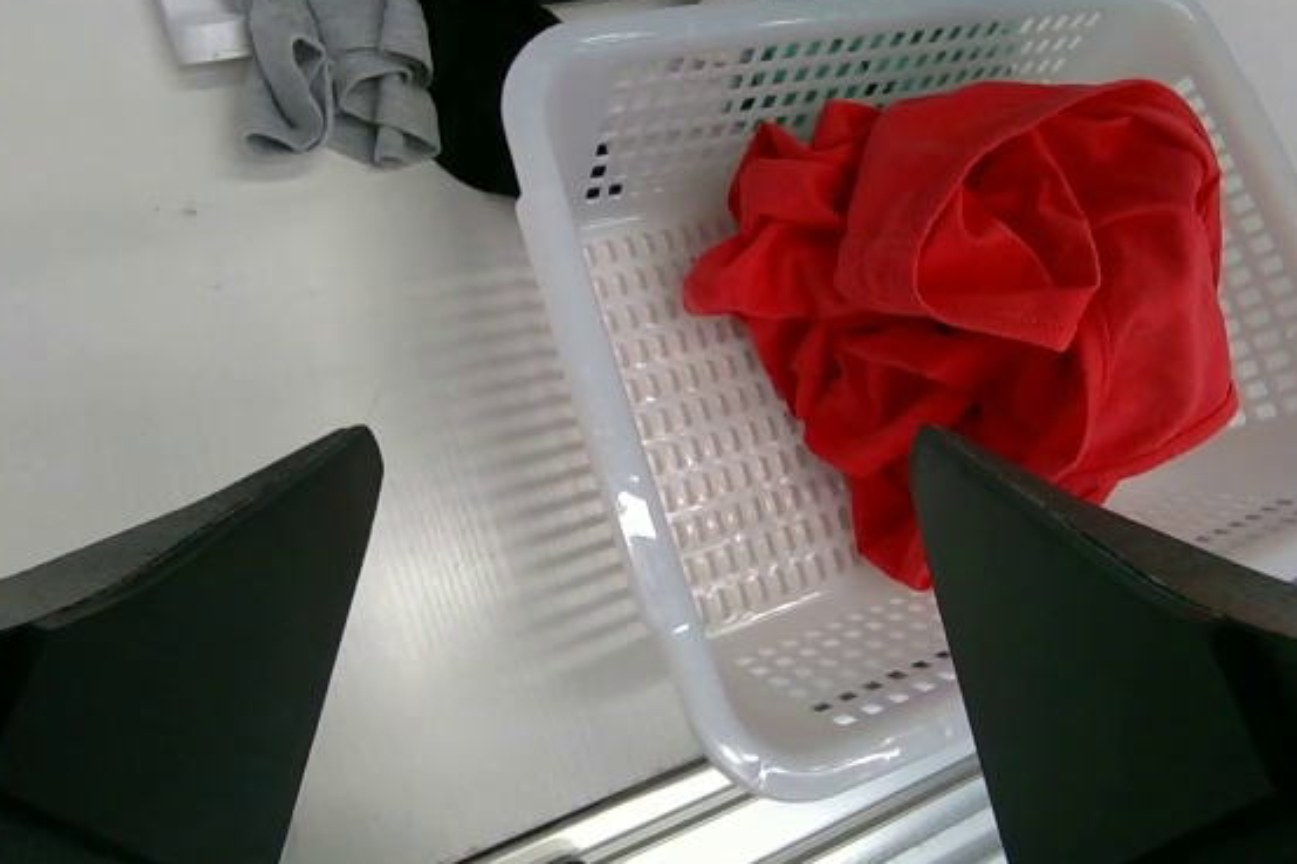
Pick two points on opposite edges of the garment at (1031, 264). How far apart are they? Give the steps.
Physical span ≈ 19.3 cm
Edge pixels: (778, 389), (1219, 172)
Span in the image = √((1219 - 778)² + (389 - 172)²) = 491 px
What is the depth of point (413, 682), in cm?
34.1
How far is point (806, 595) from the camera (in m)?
0.392
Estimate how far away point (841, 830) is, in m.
0.370
